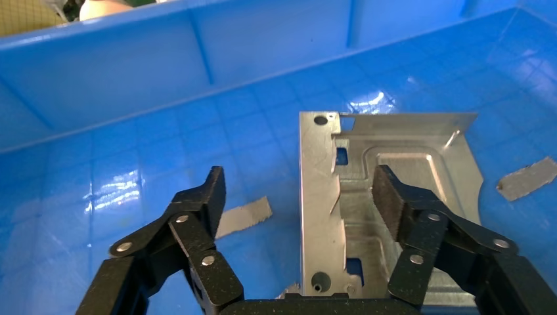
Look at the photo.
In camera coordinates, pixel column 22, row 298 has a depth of 8in.
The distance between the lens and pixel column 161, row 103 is 12in.
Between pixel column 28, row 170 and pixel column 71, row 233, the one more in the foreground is pixel column 71, row 233.
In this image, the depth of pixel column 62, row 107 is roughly 11in.
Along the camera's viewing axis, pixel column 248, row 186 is 9in out.
